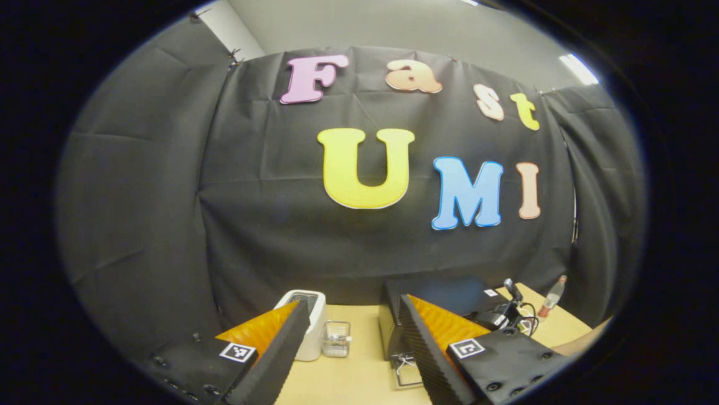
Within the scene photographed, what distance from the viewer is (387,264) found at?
0.716 m

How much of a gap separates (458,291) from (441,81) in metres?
0.957

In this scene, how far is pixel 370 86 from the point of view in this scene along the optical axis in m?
0.705

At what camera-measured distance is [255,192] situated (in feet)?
2.252

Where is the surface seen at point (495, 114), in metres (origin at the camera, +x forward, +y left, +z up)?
(0.717, -0.676, 0.499)

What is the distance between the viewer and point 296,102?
695 mm

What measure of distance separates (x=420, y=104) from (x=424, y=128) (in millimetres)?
122

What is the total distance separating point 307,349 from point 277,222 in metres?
0.510

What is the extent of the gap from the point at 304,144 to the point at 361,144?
0.214 m

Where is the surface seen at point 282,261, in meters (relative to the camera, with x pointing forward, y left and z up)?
(0.701, 0.299, -0.258)

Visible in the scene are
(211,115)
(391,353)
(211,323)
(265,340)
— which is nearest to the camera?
(265,340)

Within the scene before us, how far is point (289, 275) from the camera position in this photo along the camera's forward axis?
70.9cm

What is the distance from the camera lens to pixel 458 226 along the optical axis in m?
0.721

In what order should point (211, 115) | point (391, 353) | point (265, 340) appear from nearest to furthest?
point (265, 340) < point (391, 353) < point (211, 115)

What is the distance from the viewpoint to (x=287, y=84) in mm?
687

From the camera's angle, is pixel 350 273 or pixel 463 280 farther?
pixel 350 273

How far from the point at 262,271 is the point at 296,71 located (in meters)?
1.013

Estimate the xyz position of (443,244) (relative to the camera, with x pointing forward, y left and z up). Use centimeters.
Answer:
(72.2, -33.4, -18.4)

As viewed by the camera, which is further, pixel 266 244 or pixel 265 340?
pixel 266 244

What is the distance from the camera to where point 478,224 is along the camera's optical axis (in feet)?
2.386

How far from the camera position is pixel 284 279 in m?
0.711

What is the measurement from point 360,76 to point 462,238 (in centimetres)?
88.1

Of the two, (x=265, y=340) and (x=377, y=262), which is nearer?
(x=265, y=340)
